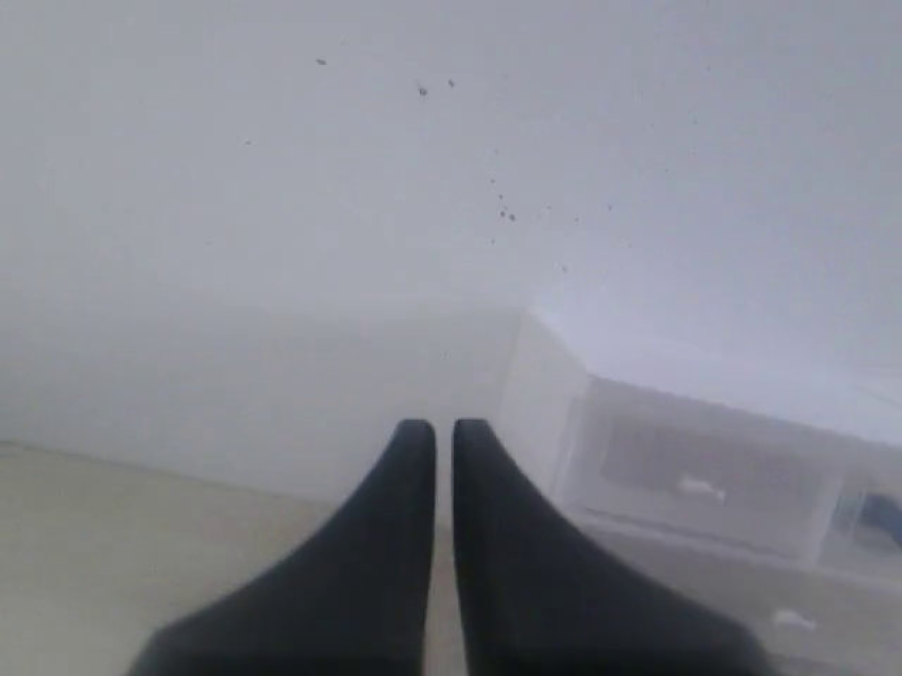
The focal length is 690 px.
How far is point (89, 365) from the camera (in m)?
0.66
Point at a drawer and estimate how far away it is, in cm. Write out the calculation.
Position in the image: (722, 486)
Opposite edges: (597, 458), (817, 510)
Size in pixels = sqrt((817 - 597)**2 + (510 - 458)**2) = 226 px
Physical size ~ 14.8 cm
Distance = focal length * physical size / size in pixels = 690 * 14.8 / 226 = 45.2 cm
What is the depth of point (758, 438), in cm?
44.1
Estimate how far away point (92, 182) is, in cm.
62.1
